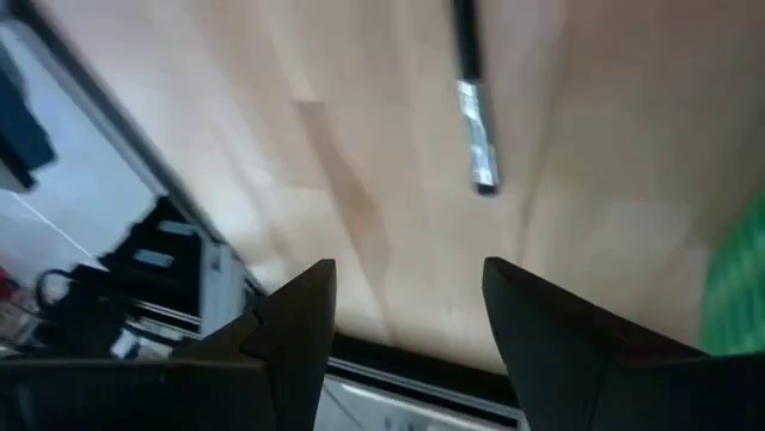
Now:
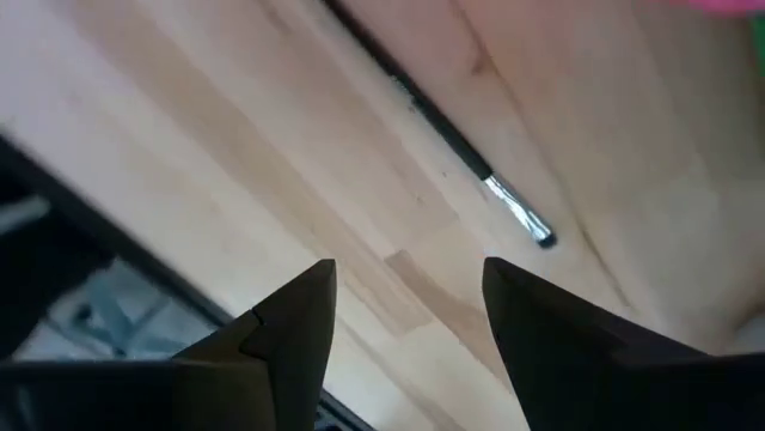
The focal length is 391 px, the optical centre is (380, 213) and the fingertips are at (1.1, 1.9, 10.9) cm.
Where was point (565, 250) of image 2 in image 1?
[499, 204]
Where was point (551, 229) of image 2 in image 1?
[501, 180]
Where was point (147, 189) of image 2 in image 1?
out of view
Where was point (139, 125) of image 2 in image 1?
out of view
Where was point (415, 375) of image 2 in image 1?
[284, 222]
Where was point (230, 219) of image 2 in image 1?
out of view
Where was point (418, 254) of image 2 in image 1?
[340, 121]
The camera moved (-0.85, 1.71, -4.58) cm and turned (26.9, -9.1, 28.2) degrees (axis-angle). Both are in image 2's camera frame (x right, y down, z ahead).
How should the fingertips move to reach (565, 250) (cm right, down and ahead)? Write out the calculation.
Match in image 1: (499, 204)
Lens distortion: small
Without the rotation = (499, 204) rotated by (-26.9, 9.1, -28.2) degrees = (607, 314)
Shift in y = 314 - 250 = 64 px
Pixels from centre = 314 - 213 = 101 px
Depth = (focal length · move down - pixels from centre · move ahead) / shift = (391 · 1.71 - 101 · (-4.58)) / 64 = (668.61 - (-462.58)) / 64 = 1131.19 / 64 = 17.7 cm
Right of the camera = (x - centre x) · depth / focal length = (565 - 380) · 17.7 / 391 = 8.4 cm
Down from the camera = (y - centre y) · depth / focal length = (250 - 213) · 17.7 / 391 = 1.7 cm
From the fingertips = (right, down, depth) - fingertips = (8.4, 1.7, 17.7) - (1.1, 1.9, 10.9) = (7.3, -0.2, 6.8) cm
Between the fingers? no
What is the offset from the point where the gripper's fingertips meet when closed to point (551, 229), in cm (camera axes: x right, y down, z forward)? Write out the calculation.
Match in image 1: (501, 180)
Lens distortion: small
Without the rotation = (501, 180) rotated by (-26.9, 9.1, -28.2) degrees = (591, 289)
Shift in y = 289 - 229 = 60 px
Pixels from centre = 289 - 213 = 76 px
Depth = (focal length · move down - pixels from centre · move ahead) / shift = (391 · 1.71 - 76 · (-4.58)) / 60 = (668.61 - (-348.08)) / 60 = 1016.69 / 60 = 16.9 cm
Right of the camera = (x - centre x) · depth / focal length = (551 - 380) · 16.9 / 391 = 7.4 cm
Down from the camera = (y - centre y) · depth / focal length = (229 - 213) · 16.9 / 391 = 0.7 cm
From the fingertips = (right, down, depth) - fingertips = (7.4, 0.7, 16.9) - (1.1, 1.9, 10.9) = (6.3, -1.2, 6.0) cm
Between the fingers? no
